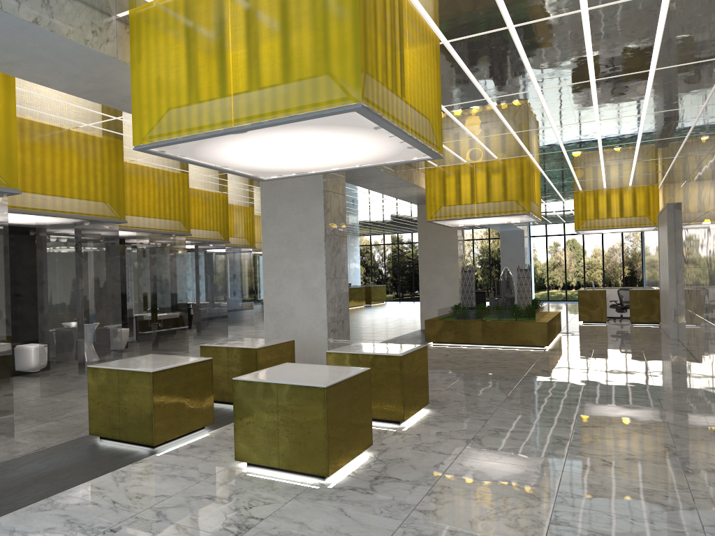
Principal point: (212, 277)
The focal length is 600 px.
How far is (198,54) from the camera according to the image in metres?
7.12

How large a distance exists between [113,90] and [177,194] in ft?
32.8

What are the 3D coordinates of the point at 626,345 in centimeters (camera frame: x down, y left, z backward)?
(215, -1291, -1859)

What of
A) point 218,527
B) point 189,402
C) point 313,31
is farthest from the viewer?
point 189,402

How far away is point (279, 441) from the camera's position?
7.25 meters

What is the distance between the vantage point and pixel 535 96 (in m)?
11.9

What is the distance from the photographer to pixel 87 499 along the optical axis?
6.66 m

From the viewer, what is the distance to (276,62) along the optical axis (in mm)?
6533

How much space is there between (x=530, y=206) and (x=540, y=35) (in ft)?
34.6

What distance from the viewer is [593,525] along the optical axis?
18.5ft

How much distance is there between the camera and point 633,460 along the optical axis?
7536mm

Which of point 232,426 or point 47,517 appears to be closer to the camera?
point 47,517

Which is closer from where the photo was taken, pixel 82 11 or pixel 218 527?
pixel 218 527

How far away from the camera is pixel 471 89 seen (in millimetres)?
11327

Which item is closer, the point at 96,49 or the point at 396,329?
the point at 96,49

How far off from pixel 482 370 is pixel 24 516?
12075 mm

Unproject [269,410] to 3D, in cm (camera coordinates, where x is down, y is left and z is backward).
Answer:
(164, -69, -733)

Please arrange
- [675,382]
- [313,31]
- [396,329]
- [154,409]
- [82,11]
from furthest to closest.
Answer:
1. [396,329]
2. [675,382]
3. [154,409]
4. [82,11]
5. [313,31]

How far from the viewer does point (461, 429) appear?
9.21m

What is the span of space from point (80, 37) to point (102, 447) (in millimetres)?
5622

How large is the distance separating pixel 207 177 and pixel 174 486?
14.7 m

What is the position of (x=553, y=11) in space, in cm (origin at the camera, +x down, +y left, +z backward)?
(-356, -458, -799)

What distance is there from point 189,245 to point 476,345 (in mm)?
12578
